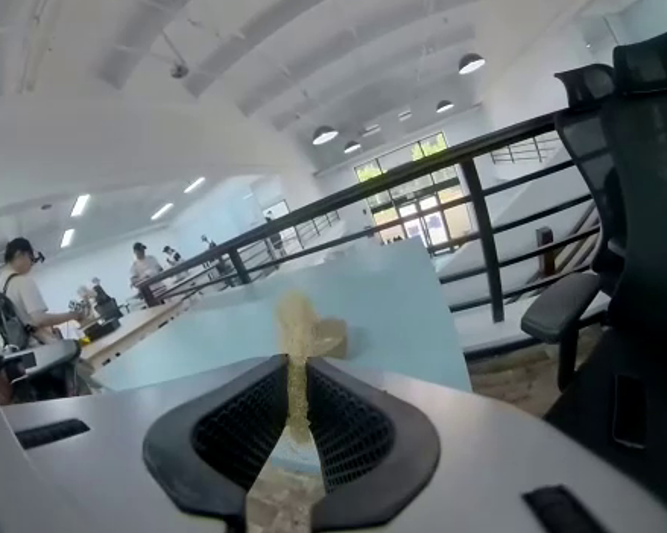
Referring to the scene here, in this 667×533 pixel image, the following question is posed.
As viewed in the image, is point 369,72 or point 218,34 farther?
point 369,72

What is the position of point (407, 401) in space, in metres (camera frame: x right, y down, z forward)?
(0.026, 0.045, 0.072)

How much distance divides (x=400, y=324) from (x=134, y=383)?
27.51 inches

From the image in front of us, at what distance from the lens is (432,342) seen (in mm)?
338

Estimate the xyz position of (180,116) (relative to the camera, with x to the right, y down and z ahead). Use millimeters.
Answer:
(-2336, -2340, 2628)

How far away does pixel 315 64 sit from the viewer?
313.5 cm

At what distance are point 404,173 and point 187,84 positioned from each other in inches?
144.99

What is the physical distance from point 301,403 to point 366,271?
62.1cm

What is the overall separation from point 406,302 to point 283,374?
16.02 inches

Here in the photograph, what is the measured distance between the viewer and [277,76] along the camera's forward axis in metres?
3.183

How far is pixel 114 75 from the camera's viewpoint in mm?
1397

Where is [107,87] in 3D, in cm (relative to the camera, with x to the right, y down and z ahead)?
(-275.6, -222.0, 149.9)

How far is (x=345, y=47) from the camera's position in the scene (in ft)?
9.598

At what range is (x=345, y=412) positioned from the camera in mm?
82

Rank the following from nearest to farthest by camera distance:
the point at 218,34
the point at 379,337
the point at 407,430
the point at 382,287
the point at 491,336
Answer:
the point at 407,430 < the point at 379,337 < the point at 382,287 < the point at 491,336 < the point at 218,34

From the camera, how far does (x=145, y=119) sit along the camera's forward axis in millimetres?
2136

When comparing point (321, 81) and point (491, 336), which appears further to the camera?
point (321, 81)

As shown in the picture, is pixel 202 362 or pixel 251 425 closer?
pixel 251 425

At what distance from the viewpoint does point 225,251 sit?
1246 mm

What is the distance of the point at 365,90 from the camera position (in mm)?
4305

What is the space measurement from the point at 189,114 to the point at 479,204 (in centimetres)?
409.2

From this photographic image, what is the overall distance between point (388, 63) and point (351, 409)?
5.415 meters

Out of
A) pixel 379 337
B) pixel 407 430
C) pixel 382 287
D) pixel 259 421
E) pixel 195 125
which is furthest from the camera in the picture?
pixel 195 125
